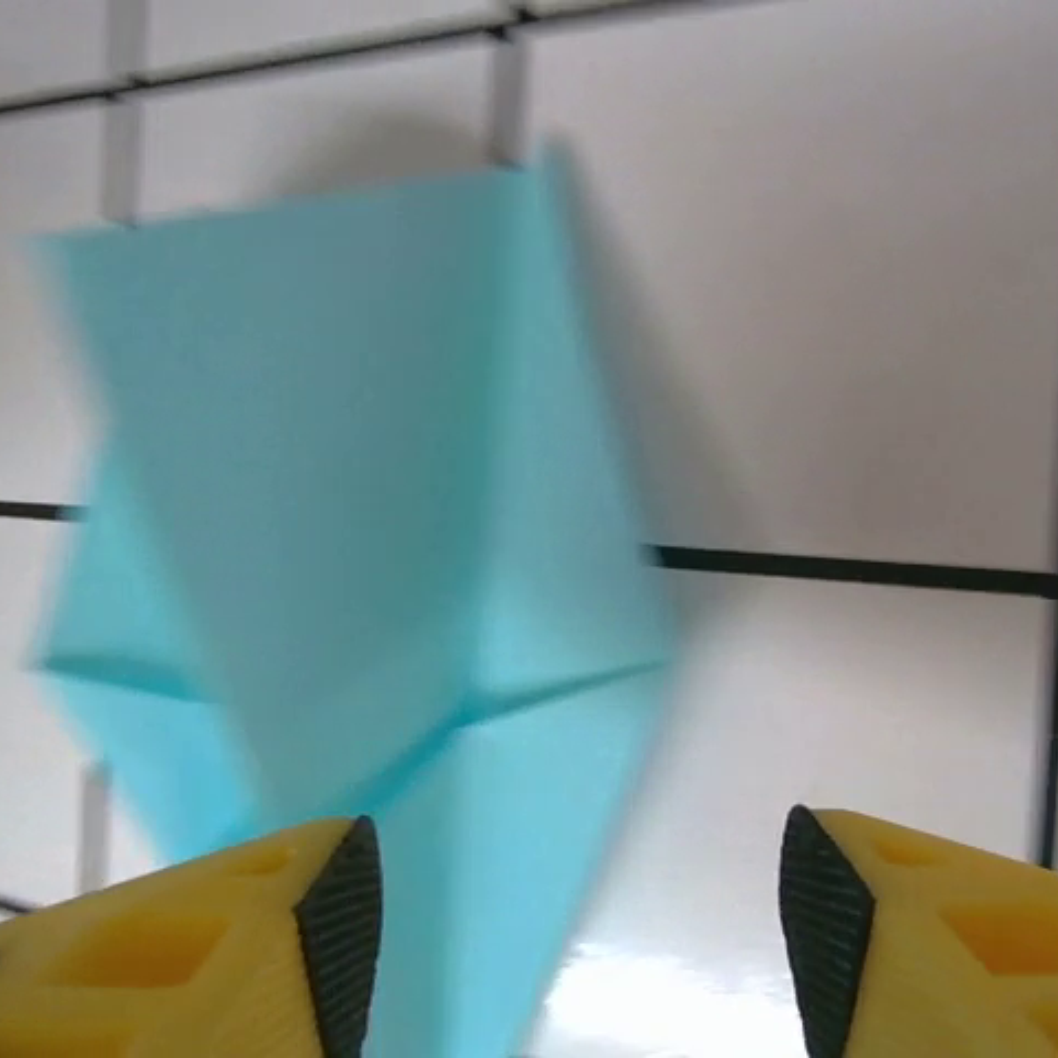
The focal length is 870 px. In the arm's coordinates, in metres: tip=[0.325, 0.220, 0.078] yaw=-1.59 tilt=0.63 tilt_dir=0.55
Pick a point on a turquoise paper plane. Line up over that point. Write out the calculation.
Turquoise paper plane: pixel (358, 583)
Spot straight below the gripper: (712, 749)
Gap right in the image ~ -0.056 m
Gap up in the image ~ 0.030 m
Image right, in the arm's axes = (cos(yaw), sin(yaw)) = (cos(-1.59), sin(-1.59)) = (-0.019, -1.000)
Image up, in the arm's axes = (-sin(yaw), cos(yaw)) = (1.000, -0.019)
Move = gap right * image right + gap up * image up = -0.056 * (-0.019, -1.000) + 0.030 * (1.000, -0.019) = (0.031, 0.055) m
Target = tip + move = (0.325, 0.220) + (0.031, 0.055) = (0.356, 0.275) m
Distance to move = sqrt(0.031**2 + 0.055**2) = 0.063 m
Already lined up (within 0.02 m)? 0.063 >= 0.02, so no
